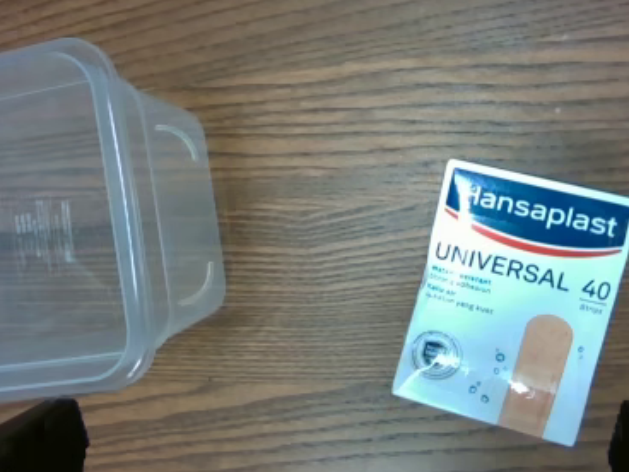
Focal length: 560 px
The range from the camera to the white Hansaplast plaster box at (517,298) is 22.3 cm.
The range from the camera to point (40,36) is 32.6 cm.
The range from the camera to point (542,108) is 25.4 cm.
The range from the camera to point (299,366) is 29.3 cm.
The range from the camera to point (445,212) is 23.0 cm.
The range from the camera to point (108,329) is 32.3 cm.
